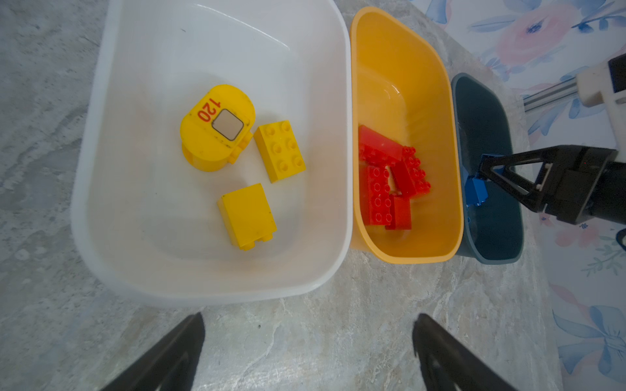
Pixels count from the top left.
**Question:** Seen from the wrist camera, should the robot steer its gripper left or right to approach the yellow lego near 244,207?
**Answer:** left

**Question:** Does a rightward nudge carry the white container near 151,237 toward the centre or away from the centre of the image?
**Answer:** toward the centre

